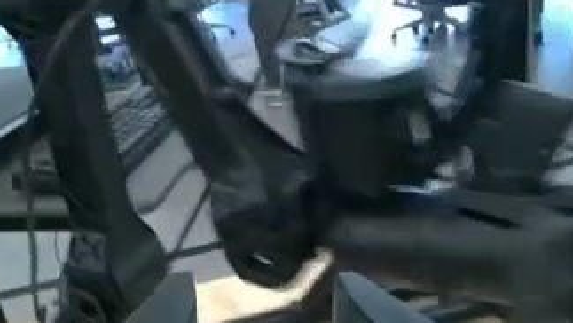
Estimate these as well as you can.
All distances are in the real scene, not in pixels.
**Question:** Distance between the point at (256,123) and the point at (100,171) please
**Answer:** 14.2 centimeters.

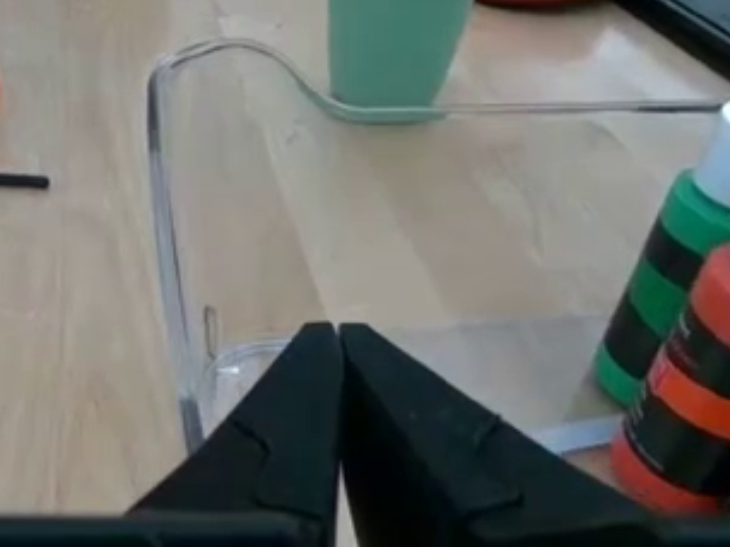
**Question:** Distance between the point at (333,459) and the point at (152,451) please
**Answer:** 17.6 centimeters.

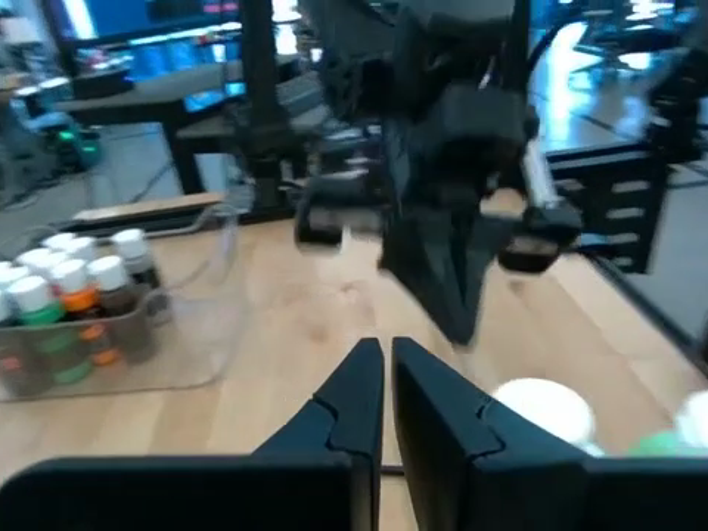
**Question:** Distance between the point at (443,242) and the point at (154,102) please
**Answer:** 102.4 centimeters.

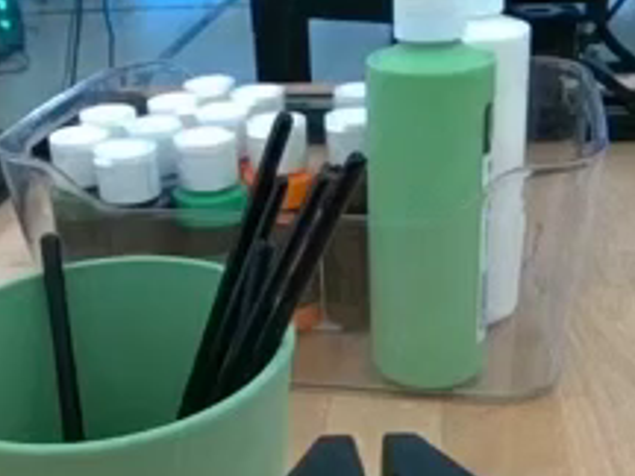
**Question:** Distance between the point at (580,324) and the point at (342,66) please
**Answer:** 78.6 centimeters.

